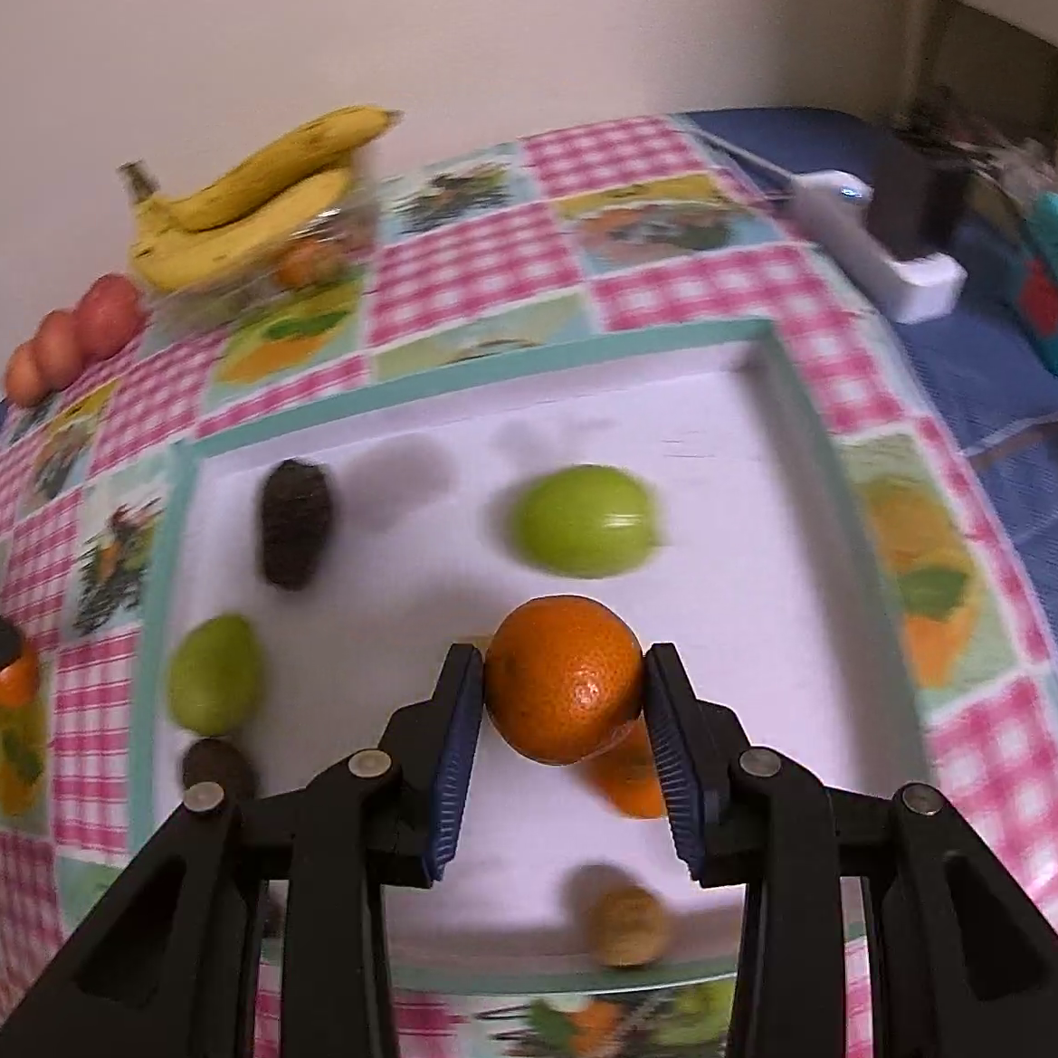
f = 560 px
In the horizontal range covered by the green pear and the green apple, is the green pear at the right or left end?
left
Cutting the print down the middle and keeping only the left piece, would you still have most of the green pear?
yes
